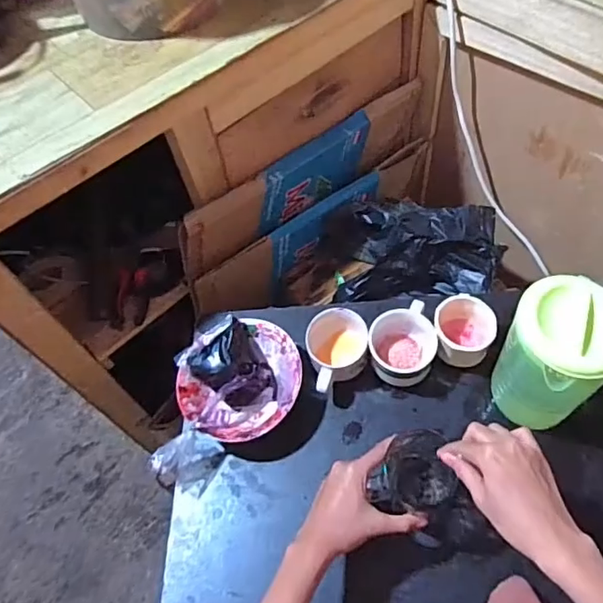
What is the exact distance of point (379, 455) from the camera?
57.2 cm

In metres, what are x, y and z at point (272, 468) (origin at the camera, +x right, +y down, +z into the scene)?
(-0.033, 0.199, 0.683)

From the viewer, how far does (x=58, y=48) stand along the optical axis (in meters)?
0.659

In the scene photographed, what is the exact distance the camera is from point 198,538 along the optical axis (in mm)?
654

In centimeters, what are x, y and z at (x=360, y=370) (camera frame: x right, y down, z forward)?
(7.7, 8.4, 68.7)

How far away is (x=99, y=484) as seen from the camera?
1374 mm

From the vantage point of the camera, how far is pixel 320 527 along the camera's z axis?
1.750ft

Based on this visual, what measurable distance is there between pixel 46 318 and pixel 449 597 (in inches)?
22.11

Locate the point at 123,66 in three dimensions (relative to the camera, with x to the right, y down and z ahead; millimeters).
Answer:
(-222, -295, 628)

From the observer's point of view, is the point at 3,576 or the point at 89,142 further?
the point at 3,576

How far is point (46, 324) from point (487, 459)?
0.533m

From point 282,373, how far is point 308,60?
1.429 ft

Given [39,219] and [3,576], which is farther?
[3,576]

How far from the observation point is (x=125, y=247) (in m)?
0.865

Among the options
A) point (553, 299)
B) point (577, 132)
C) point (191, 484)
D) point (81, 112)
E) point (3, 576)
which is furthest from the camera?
point (3, 576)

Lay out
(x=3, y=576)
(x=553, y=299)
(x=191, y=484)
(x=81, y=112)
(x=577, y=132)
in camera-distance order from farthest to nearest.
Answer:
(x=3, y=576)
(x=577, y=132)
(x=191, y=484)
(x=81, y=112)
(x=553, y=299)

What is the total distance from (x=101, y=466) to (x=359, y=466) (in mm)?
1008

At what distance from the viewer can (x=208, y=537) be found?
65.5cm

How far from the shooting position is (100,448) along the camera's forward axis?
140.0 cm

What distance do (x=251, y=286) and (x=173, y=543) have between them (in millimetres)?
347

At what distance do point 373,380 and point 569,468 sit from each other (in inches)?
10.11

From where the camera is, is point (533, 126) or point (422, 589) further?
point (533, 126)

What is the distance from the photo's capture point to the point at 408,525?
1.793ft
